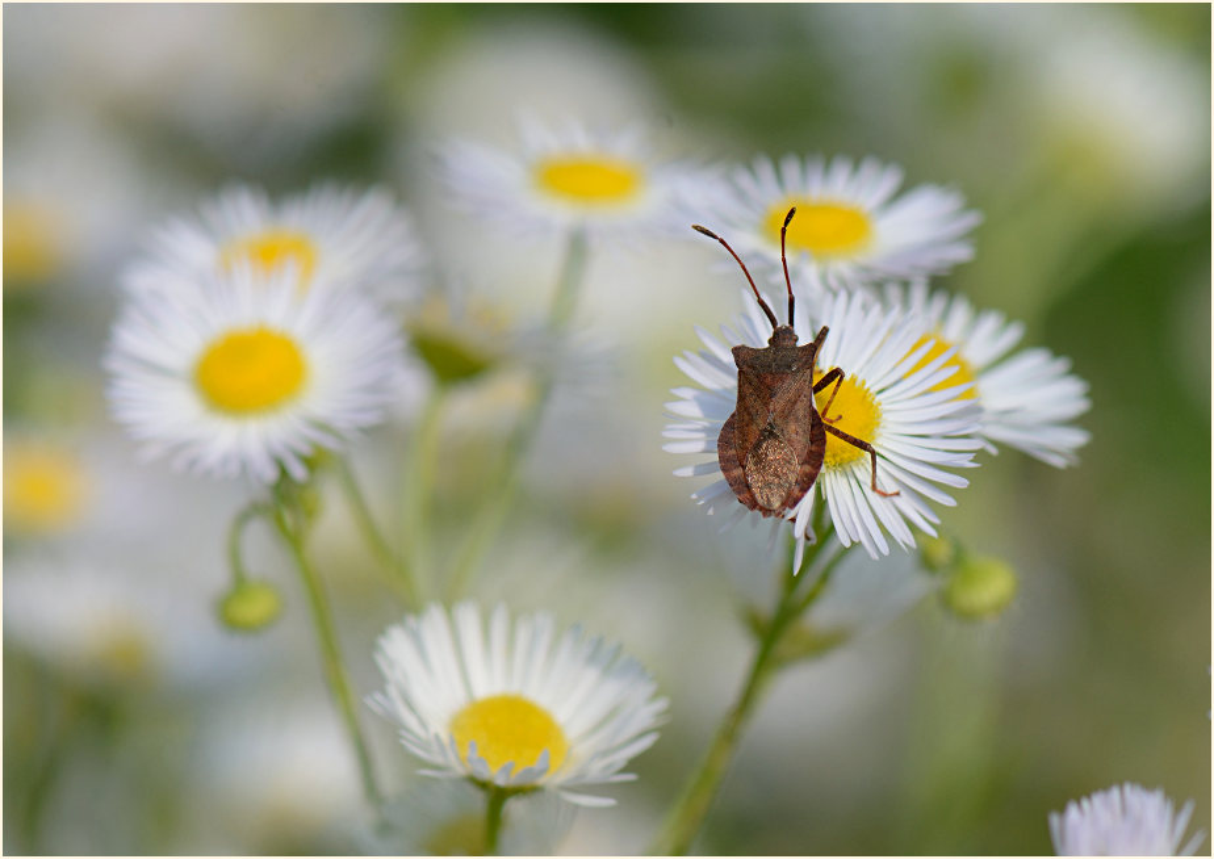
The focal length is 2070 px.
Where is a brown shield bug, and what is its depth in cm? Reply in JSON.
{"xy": [779, 411], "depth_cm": 13.5}
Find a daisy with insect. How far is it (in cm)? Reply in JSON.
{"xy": [825, 419], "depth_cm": 13.9}
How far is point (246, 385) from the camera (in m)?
0.159
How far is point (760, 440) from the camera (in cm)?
13.2
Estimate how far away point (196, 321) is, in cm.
16.3
